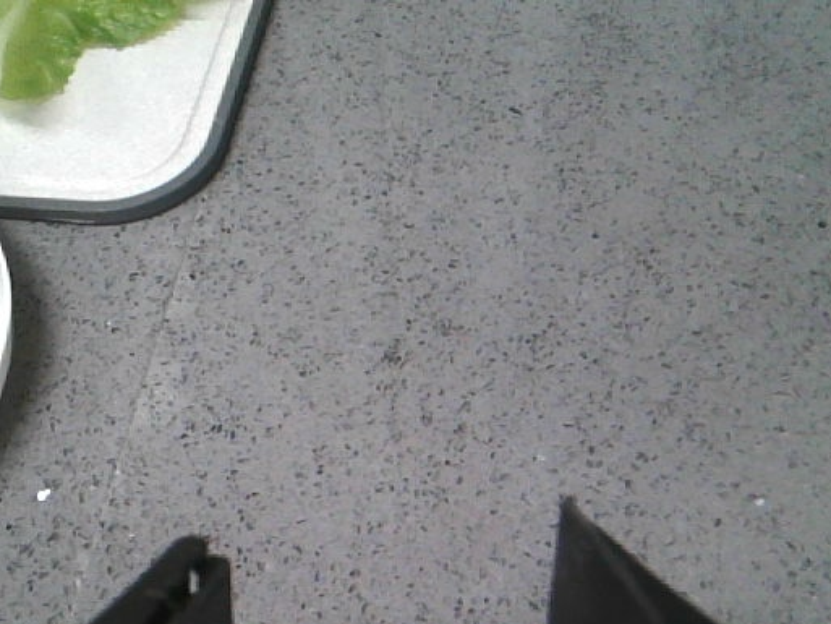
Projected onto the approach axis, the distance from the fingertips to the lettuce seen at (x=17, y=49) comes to 26 cm.
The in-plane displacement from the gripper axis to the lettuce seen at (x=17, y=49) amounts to 15 cm left and 8 cm up.
